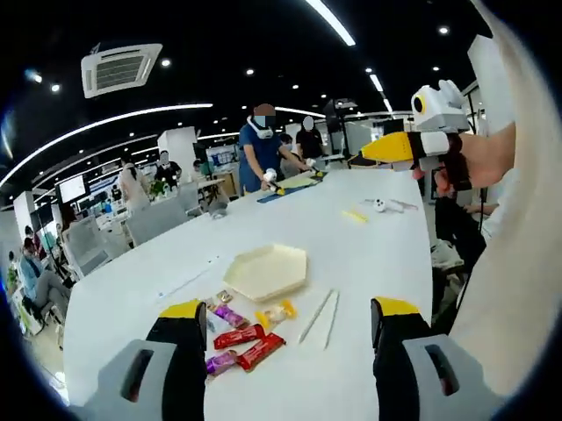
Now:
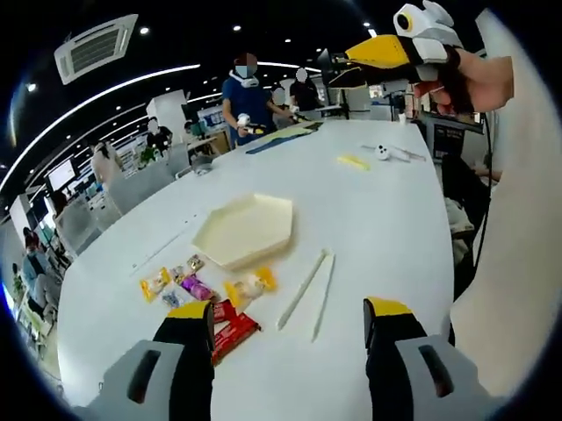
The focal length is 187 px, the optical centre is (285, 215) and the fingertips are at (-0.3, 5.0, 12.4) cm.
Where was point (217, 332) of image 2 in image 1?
[252, 347]
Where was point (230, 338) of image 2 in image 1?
[262, 351]
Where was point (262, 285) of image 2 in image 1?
[286, 313]
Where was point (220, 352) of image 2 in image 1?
[255, 360]
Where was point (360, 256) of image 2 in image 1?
[358, 292]
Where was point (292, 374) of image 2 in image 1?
[311, 373]
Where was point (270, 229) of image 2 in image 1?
[288, 272]
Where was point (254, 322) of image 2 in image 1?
[280, 338]
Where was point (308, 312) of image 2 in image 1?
[320, 331]
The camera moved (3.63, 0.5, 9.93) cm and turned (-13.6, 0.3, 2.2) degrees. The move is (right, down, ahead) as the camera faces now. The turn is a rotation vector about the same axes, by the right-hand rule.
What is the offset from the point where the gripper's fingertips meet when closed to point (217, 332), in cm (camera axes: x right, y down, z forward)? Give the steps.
In image 1: (252, 347)
Lens distortion: too large to triangulate
Depth ~ 18.9 cm
Right of the camera ~ -8.6 cm
Down from the camera ~ 14.7 cm
Offset = (right, down, depth) - fingertips = (-8.6, 14.7, 18.9) - (-0.3, 5.0, 12.4) = (-8.3, 9.7, 6.5) cm
Between the fingers? no
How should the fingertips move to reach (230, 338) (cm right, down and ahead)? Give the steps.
In image 1: (262, 351)
Lens distortion: too large to triangulate
Depth ~ 18.1 cm
Right of the camera ~ -6.6 cm
Down from the camera ~ 14.8 cm
Offset = (right, down, depth) - fingertips = (-6.6, 14.8, 18.1) - (-0.3, 5.0, 12.4) = (-6.3, 9.8, 5.7) cm
Between the fingers? no
